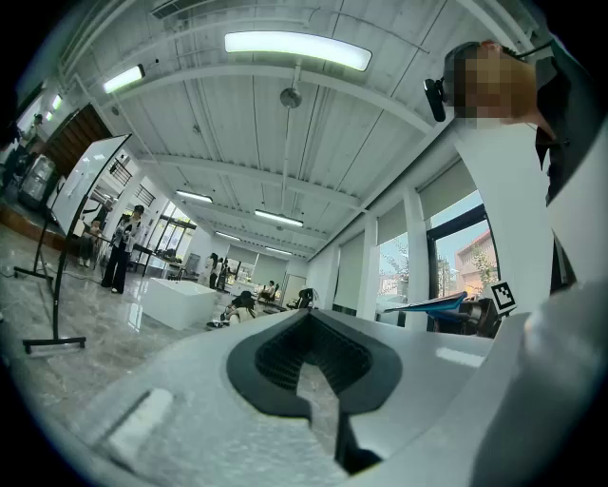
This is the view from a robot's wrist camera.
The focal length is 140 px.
### Determine whether point 321,204 is positioned farther from the camera than point 435,296. Return a boolean.
True

### Point 420,127 is less than 0.4 metres from camera, true? Return a boolean.
False

### Give me the range from the camera to point 343,122. Use metres. Digits only.
1.38

### What is the distance between the camera and point 388,134 (metres)? Digits only.
1.36

### Out of point 209,240 and point 348,156, which one is the farther away?
point 209,240

